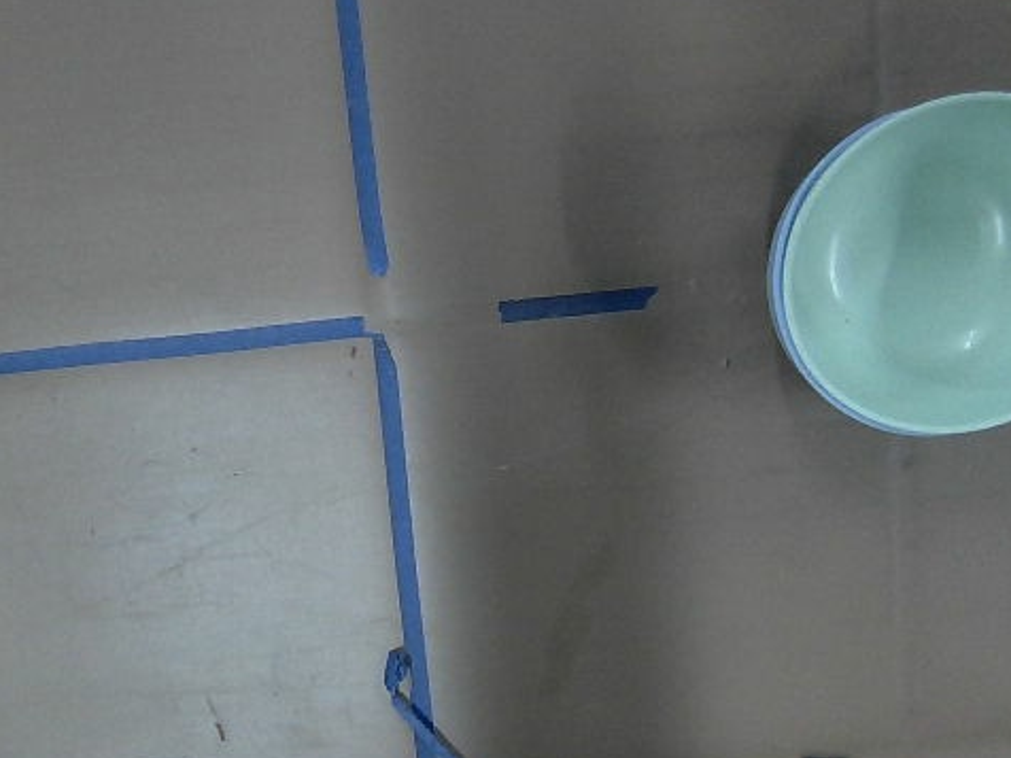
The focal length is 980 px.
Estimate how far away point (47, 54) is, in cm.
44.3
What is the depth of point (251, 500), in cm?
47.1
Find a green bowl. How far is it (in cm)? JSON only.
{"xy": [950, 253], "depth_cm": 43.5}
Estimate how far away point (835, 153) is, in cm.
38.2
